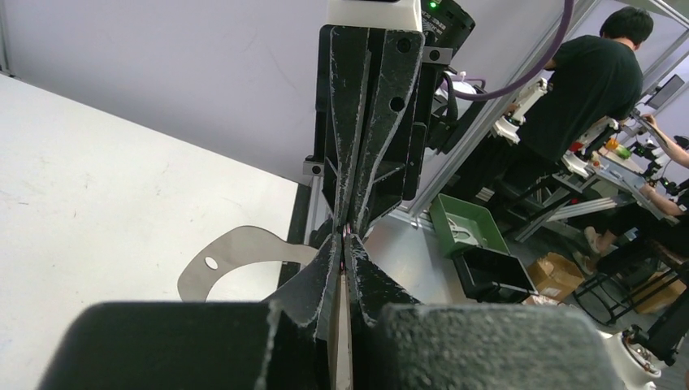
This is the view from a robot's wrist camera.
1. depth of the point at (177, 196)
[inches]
Looks like 26.7 inches.
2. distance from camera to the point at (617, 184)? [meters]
It's 2.474 meters away.
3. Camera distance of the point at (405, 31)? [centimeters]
Estimated at 19.5 centimeters.
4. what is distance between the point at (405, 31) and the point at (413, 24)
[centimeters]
Around 0.7 centimeters.
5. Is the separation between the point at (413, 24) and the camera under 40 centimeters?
Yep
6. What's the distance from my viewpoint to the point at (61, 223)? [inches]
It's 21.3 inches away.
